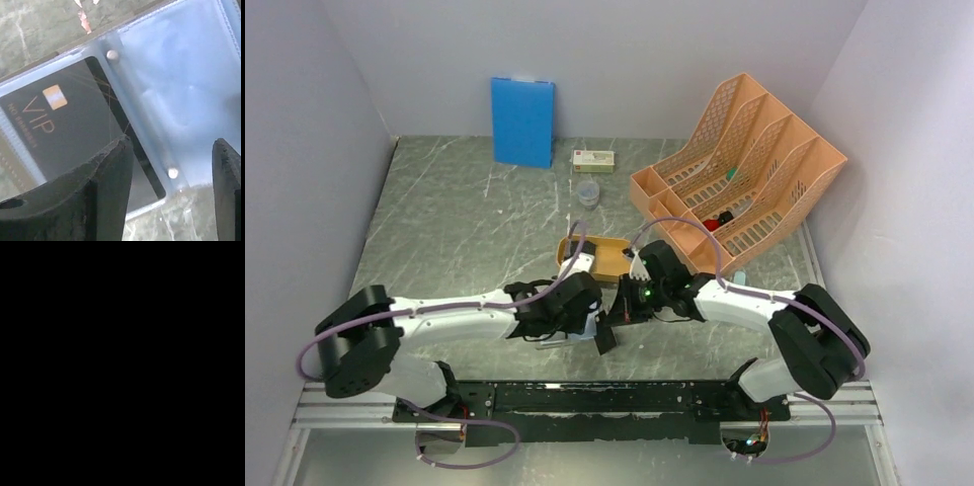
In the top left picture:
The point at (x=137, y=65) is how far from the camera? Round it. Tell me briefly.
Measured from the camera, the point at (x=137, y=65) is 17 centimetres away.

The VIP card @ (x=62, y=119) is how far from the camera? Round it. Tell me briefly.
Measured from the camera, the VIP card @ (x=62, y=119) is 18 centimetres away.

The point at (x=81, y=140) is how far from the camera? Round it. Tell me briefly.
Measured from the camera, the point at (x=81, y=140) is 18 centimetres away.

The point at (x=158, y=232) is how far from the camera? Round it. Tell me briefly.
Measured from the camera, the point at (x=158, y=232) is 21 centimetres away.

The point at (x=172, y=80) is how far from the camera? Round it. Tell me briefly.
Measured from the camera, the point at (x=172, y=80) is 17 centimetres away.

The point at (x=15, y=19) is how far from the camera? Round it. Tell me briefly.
Measured from the camera, the point at (x=15, y=19) is 18 centimetres away.

